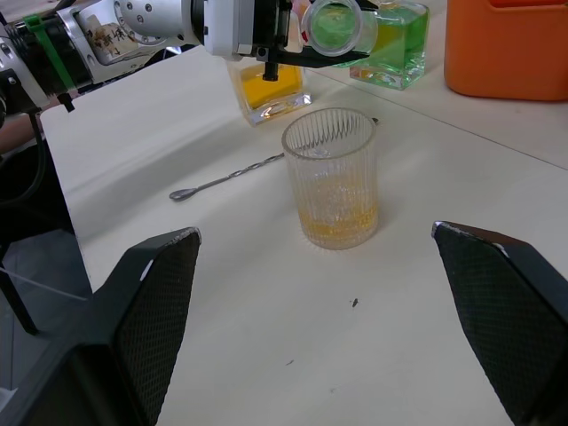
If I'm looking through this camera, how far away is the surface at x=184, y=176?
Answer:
I'd estimate 40.5 cm.
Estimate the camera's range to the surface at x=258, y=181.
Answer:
37.3 cm, roughly.
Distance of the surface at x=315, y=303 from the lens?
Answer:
Estimated at 26.0 cm.
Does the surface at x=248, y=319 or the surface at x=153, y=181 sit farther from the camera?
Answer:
The surface at x=153, y=181 lies farther out.
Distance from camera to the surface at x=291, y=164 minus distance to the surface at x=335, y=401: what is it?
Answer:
By about 4.3 cm.
